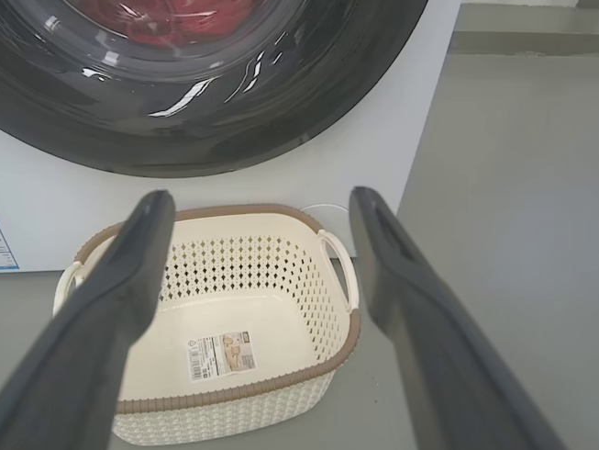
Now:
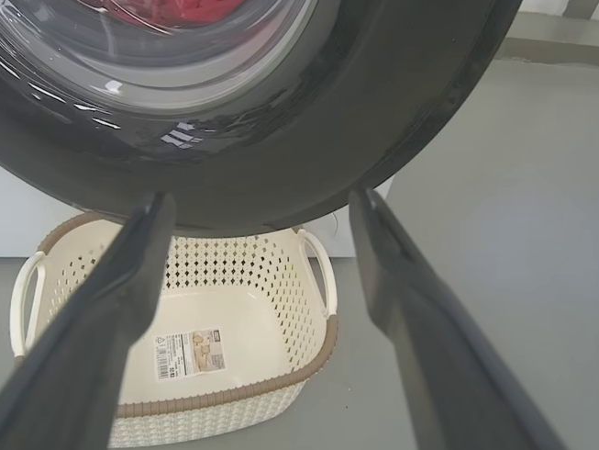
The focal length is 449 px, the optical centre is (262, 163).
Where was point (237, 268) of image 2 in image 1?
[262, 271]
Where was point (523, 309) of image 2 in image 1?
[549, 300]
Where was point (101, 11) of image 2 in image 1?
[122, 34]
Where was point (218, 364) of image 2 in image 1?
[249, 363]
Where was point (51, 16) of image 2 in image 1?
[80, 40]
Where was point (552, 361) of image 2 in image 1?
[581, 350]
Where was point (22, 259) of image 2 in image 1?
[59, 271]
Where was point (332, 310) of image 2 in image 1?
[354, 305]
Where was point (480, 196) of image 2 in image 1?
[500, 191]
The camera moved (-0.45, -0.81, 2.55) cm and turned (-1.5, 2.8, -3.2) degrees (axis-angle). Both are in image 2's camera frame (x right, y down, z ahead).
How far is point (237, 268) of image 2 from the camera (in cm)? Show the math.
Same point in image 1: (262, 271)
Lens distortion: small
With the camera's turn undone = (262, 271) rotated by (1.5, -2.8, 3.2) degrees = (234, 258)
Disparity in y = 258 - 268 = -10 px
Pixels from centre = 258 - 163 = 95 px
Depth = (focal length × move down - pixels from centre × move ahead) / disparity = (449 × (-0.81) - 95 × 2.55) / (-10) = (-363.69 - 242.25) / (-10) = -605.94 / (-10) = 60.6 cm
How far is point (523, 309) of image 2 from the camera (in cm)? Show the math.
Same point in image 1: (549, 300)
Lens distortion: small
With the camera's turn undone = (549, 300) rotated by (1.5, -2.8, 3.2) degrees = (510, 298)
Disparity in x = 510 - 523 = -13 px
Pixels from centre = 510 - 262 = 248 px
Depth = (focal length × move right - pixels from centre × move ahead) / disparity = (449 × (-0.45) - 248 × 2.55) / (-13) = (-202.05 - 632.4) / (-13) = -834.45 / (-13) = 64.2 cm
